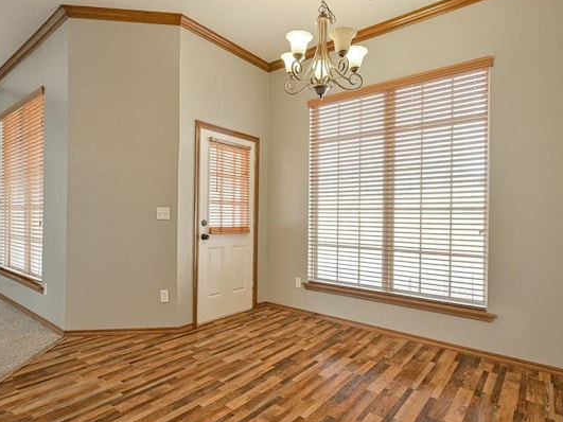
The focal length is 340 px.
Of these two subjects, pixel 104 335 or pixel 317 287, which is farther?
pixel 317 287

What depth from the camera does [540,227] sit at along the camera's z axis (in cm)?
274

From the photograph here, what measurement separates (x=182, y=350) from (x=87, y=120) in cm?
240

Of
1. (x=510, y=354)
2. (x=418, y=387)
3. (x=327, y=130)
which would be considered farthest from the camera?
(x=327, y=130)

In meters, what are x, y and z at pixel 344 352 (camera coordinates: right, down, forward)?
(0.56, 1.26, 3.02)

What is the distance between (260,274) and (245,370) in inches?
74.8

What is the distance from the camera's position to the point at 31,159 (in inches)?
163

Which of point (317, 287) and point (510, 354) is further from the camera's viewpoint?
point (317, 287)

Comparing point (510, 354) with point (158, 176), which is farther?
point (158, 176)

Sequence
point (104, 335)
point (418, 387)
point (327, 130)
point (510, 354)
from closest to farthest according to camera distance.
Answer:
point (418, 387) < point (510, 354) < point (104, 335) < point (327, 130)

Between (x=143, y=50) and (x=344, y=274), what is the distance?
3.16 m

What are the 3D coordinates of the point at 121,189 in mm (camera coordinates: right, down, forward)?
(-1600, -216, 3434)

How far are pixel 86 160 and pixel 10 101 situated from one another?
2.45m

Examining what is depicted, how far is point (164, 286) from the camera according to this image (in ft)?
11.4

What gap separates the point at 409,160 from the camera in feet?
11.1

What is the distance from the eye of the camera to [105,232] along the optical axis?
3.41 meters

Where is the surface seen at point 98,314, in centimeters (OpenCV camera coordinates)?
(-182, 103, 339)

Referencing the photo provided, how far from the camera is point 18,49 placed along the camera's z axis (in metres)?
4.27

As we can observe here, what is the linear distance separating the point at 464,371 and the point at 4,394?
3286mm

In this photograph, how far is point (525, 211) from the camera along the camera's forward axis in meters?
2.80

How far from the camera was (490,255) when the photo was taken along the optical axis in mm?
2939

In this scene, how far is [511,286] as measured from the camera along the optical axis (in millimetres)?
2839

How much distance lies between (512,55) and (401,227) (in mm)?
1735
